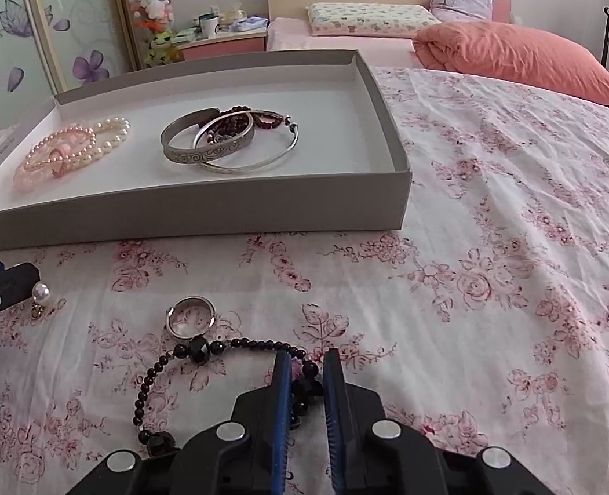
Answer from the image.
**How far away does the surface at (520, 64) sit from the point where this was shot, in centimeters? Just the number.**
83.9

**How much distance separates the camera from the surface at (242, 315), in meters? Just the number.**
0.143

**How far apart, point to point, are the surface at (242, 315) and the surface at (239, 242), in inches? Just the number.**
1.6

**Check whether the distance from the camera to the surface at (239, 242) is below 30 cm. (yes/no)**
Yes.

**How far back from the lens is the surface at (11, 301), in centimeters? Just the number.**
12.9

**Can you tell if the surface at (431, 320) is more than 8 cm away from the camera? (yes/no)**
Yes.

